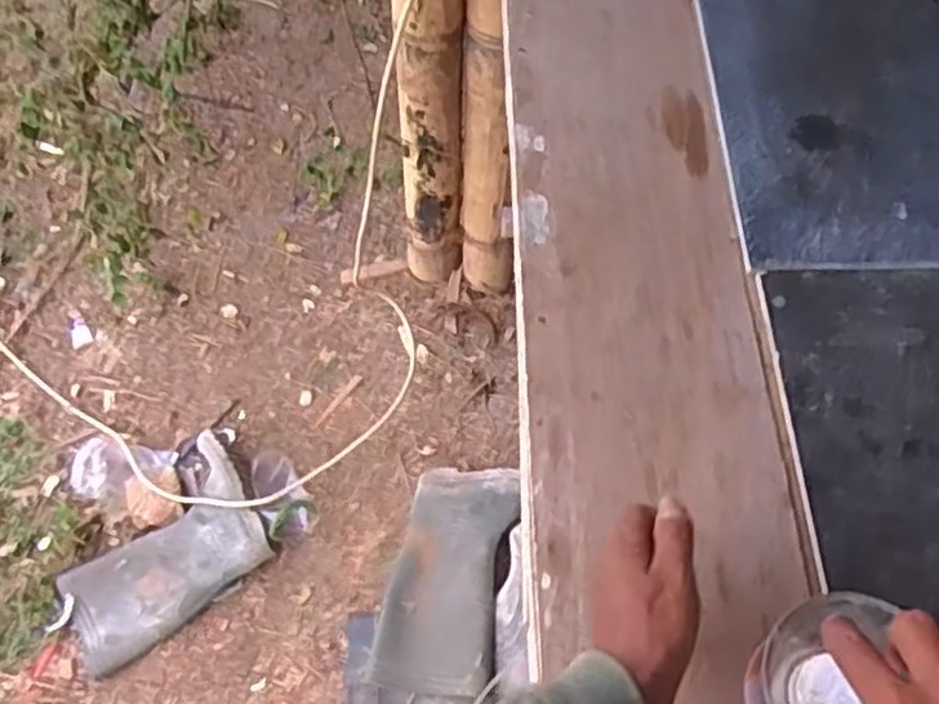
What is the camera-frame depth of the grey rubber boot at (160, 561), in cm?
141.1
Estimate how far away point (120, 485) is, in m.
1.458
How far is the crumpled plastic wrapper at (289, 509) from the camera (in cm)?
144.5
